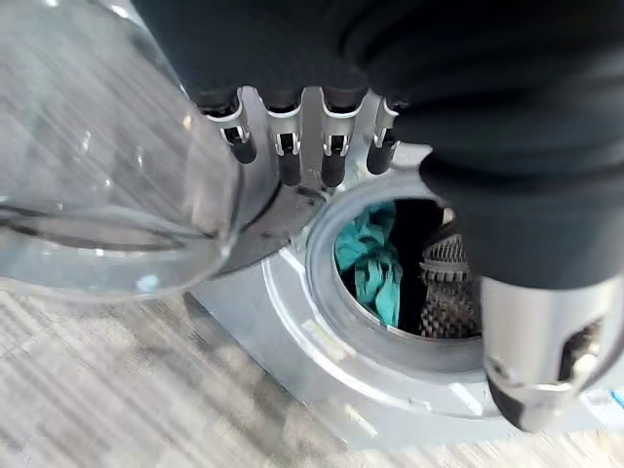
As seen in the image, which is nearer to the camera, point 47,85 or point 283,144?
point 283,144

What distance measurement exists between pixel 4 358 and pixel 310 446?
0.612 meters

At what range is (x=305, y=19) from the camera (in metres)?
0.067

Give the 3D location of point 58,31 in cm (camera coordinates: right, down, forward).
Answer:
(-20.8, -17.6, 23.9)

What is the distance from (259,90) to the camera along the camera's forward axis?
0.099m

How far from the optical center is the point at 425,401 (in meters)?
0.502

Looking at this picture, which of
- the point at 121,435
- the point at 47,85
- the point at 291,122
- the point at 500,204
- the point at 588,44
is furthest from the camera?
the point at 121,435

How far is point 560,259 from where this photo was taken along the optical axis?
0.070 m

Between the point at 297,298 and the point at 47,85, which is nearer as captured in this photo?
the point at 47,85

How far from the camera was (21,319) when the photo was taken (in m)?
0.528

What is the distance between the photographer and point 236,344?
2.314 feet

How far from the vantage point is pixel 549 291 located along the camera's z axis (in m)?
0.081

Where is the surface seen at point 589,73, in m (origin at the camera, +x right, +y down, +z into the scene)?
(0.040, -0.027, 0.045)

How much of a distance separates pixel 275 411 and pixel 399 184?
60.5 centimetres

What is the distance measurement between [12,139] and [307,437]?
749 millimetres

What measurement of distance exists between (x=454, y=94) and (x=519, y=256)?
0.041 metres

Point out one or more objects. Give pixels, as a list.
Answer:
- teal laundry (370,266)

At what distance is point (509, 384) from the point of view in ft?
0.367
